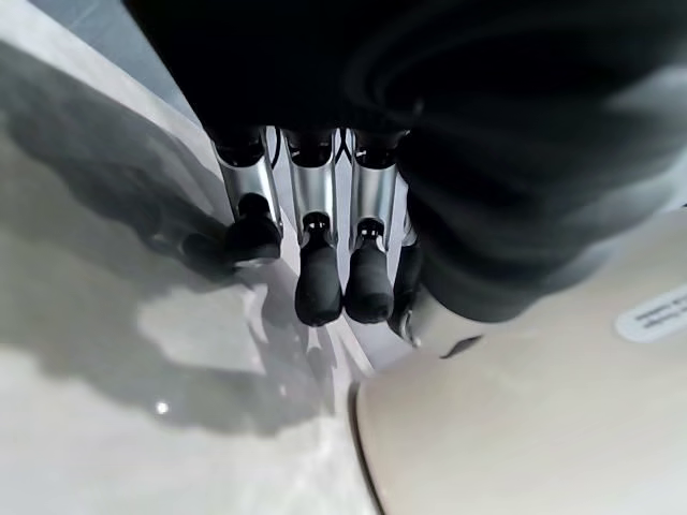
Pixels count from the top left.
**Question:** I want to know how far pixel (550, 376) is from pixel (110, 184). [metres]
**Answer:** 0.142

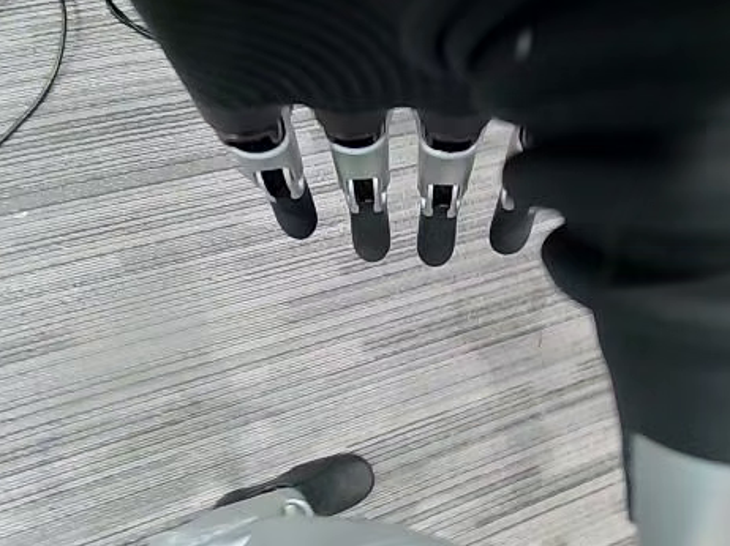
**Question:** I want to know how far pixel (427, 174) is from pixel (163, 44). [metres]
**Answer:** 0.094

